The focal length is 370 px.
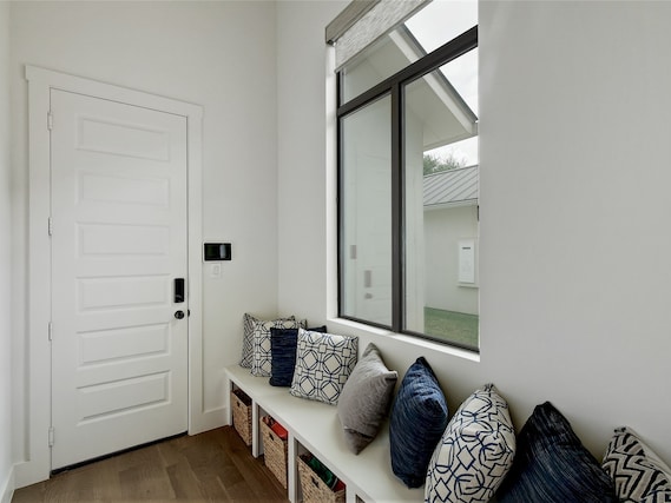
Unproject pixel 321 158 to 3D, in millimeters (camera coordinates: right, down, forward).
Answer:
(-95, -627, 2462)

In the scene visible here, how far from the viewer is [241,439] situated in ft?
8.15

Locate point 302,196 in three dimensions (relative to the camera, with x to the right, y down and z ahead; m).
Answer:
(-0.24, -0.40, 2.66)

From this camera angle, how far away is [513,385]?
1.38 meters

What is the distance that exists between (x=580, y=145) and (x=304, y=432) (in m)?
1.65

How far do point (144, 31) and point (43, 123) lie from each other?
881 millimetres

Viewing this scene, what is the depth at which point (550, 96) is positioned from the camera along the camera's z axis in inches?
49.5

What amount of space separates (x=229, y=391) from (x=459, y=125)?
2328mm

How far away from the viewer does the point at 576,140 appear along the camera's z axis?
3.91ft

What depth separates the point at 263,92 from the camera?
9.44 feet

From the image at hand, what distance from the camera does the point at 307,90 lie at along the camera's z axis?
2594 mm

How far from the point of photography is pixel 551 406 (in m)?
1.22

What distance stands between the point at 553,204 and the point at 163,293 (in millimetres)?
2291

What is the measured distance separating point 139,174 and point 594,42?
2418mm

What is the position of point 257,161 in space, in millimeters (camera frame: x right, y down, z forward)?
(-603, -694, 2839)

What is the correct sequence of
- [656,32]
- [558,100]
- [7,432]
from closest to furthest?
[656,32] → [558,100] → [7,432]

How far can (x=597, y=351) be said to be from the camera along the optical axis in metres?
1.15

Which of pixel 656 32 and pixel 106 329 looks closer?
pixel 656 32

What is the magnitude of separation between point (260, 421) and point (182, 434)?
2.22 feet

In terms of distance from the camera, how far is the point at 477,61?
64.8 inches

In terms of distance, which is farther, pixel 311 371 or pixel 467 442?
pixel 311 371

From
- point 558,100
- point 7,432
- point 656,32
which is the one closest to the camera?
point 656,32

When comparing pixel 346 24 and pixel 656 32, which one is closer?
pixel 656 32
